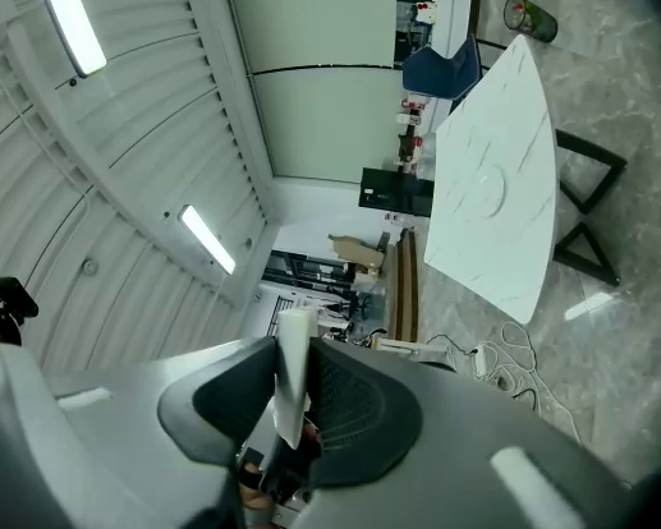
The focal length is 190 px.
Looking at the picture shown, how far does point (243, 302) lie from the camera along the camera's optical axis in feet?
11.653

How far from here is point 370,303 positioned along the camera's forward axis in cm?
549.9

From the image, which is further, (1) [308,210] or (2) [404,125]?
(1) [308,210]

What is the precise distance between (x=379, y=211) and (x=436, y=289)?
183.0cm

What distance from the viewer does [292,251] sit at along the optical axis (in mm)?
5628

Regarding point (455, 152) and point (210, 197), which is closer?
point (455, 152)

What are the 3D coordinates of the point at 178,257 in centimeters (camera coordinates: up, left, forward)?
(4.8, 168.9, 176.6)

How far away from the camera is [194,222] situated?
1636mm

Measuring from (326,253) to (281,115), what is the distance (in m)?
3.628

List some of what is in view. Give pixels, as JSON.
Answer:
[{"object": "plate", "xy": [491, 192]}]

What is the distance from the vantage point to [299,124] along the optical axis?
2521mm

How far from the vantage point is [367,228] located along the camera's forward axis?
4.125 m

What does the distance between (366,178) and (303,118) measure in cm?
132.9

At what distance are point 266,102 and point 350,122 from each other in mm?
1313

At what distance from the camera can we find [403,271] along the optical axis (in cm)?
362.7

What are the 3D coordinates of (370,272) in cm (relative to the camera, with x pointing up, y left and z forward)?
(-22.2, -103.7, 511.8)

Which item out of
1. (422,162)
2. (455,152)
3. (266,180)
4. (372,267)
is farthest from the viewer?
(372,267)

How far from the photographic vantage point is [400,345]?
6.323ft
